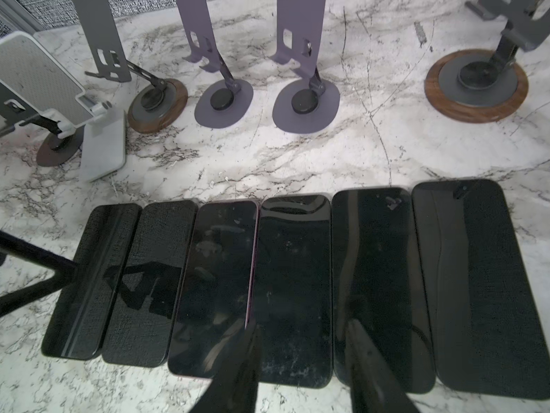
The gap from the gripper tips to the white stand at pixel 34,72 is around 16 inches.
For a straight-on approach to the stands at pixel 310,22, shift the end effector 0 inches to the right and 5 inches up.
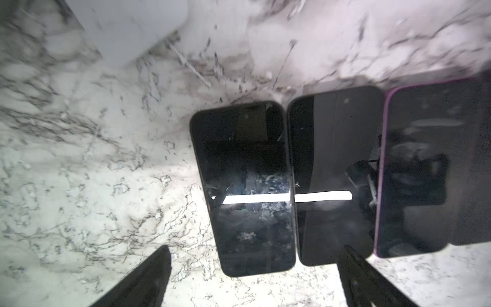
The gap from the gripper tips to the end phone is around 2 inches.
